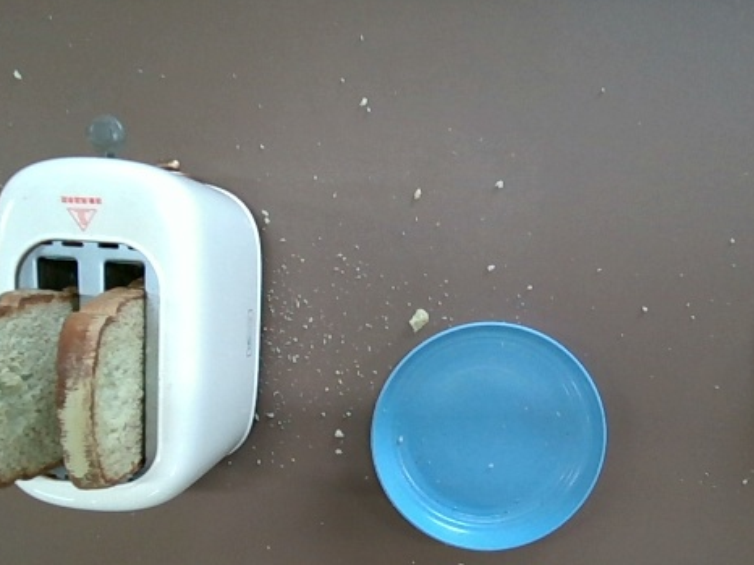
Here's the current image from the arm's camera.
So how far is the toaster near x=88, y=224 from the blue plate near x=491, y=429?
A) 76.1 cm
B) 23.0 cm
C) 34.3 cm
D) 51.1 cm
C
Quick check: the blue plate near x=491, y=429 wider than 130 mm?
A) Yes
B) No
A
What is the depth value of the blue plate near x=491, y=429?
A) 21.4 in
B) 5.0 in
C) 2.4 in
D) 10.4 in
A
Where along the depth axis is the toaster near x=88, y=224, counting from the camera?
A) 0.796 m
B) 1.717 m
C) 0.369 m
C
